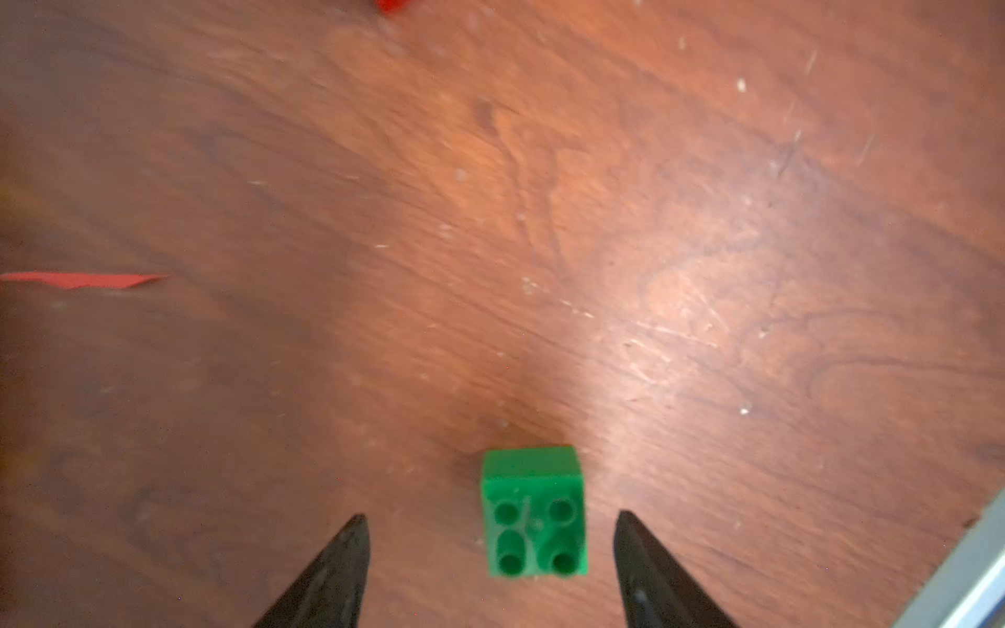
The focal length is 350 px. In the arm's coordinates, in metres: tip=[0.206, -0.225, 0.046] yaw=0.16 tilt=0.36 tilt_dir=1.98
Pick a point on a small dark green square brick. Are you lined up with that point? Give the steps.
Small dark green square brick: at (535, 514)
Where the gripper would land: (499, 495)
Offset right in the image: about 0.011 m
Offset up in the image: about -0.005 m
Image right, in the arm's axes = (cos(yaw), sin(yaw)) = (cos(0.16), sin(0.16)) = (0.987, 0.159)
Image up, in the arm's axes = (-sin(yaw), cos(yaw)) = (-0.159, 0.987)
Move = offset right * image right + offset up * image up = 0.011 * (0.987, 0.159) + (-0.005) * (-0.159, 0.987) = (0.012, -0.003) m
Goal = tip + move = (0.206, -0.225) + (0.012, -0.003) = (0.218, -0.228) m
Length of the move = sqrt(0.012^2 + (-0.003)^2) = 0.012 m
Lined up (within 0.02 m)? 0.012 < 0.02, so yes
